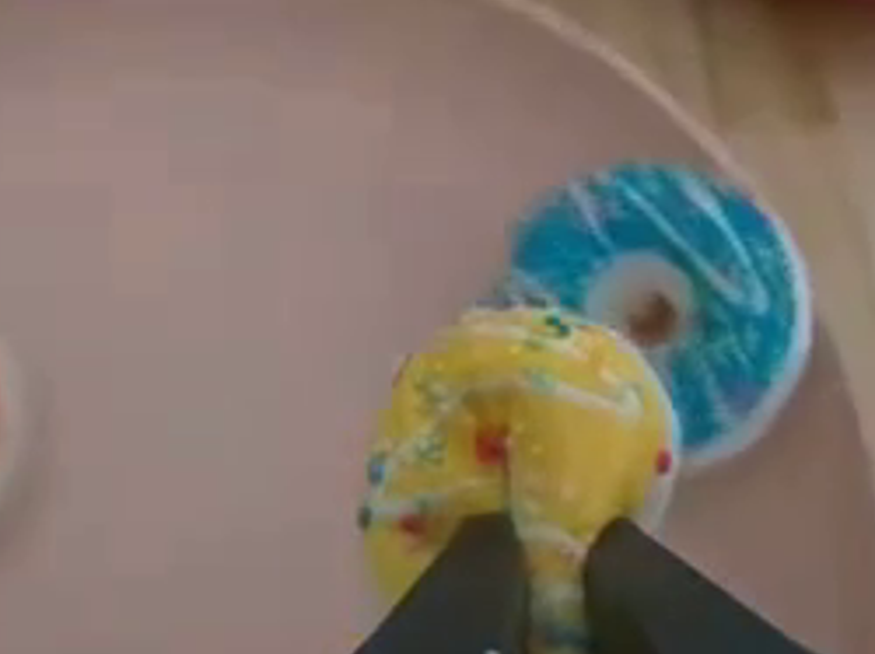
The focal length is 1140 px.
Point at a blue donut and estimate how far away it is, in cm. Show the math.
Position in the image: (652, 250)
Edge pixels: (559, 190), (788, 390)
Apparent span = sqrt((788 - 559)**2 + (390 - 190)**2) = 304 px
Real span ~ 4.6 cm
Distance = focal length * real span / apparent span = 1140 * 4.6 / 304 = 17.2 cm
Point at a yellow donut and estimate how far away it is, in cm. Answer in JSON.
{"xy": [530, 435], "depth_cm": 10.6}
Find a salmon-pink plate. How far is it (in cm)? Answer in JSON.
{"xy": [187, 141], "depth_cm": 19.4}
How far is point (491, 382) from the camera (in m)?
0.108
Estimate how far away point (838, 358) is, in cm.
16.8
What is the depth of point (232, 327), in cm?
18.5
